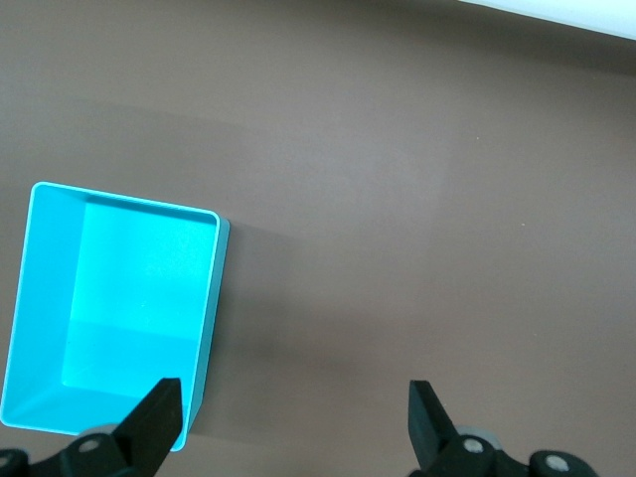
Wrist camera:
The picture puts the bin at pixel (115, 313) at a depth of 59 cm.
The range from the camera to the point at (179, 228) is 59 cm.
The estimated depth of the point at (378, 328) from the camera is 60 cm.
In camera coordinates, the point at (157, 209) has a depth of 58 cm.
The distance between the lens and the point at (123, 216) is 59 cm.
The point at (270, 397) is at a depth of 60 cm.
From the lens, the point at (429, 220) is about 59 cm away.
